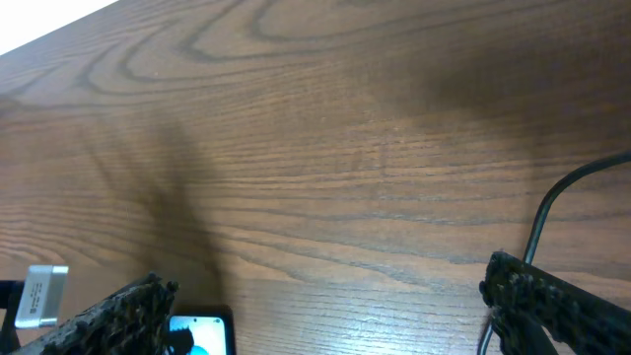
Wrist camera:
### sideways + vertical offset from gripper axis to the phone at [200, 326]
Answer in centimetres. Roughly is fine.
Left by 11 cm / down by 18 cm.

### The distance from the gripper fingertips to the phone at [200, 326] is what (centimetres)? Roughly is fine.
~25 cm.

